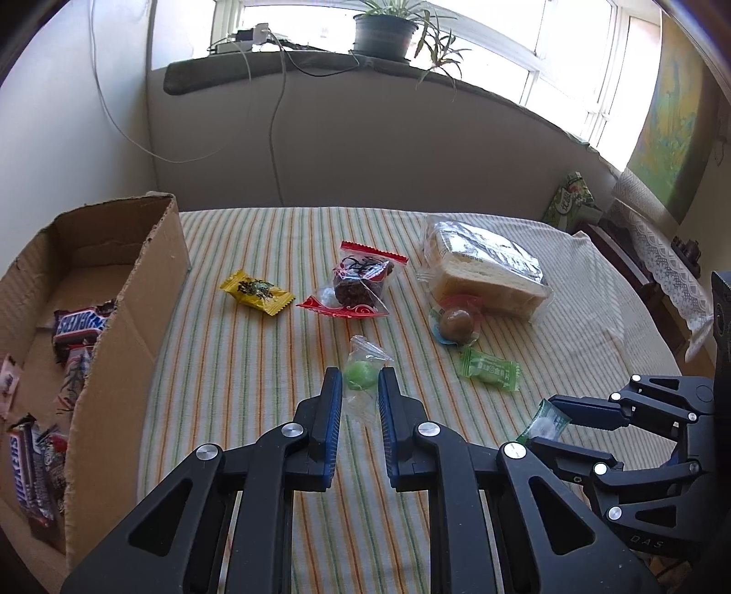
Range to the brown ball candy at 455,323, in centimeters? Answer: It's roughly 18.7 centimeters from the lens.
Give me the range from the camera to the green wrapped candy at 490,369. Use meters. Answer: Maybe 0.173 meters.
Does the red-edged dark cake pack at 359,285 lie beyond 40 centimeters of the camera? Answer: No
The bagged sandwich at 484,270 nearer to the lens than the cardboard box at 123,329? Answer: No
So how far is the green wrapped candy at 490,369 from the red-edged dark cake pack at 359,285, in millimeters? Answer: The distance is about 105 millimeters.
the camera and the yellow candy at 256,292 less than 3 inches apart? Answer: No
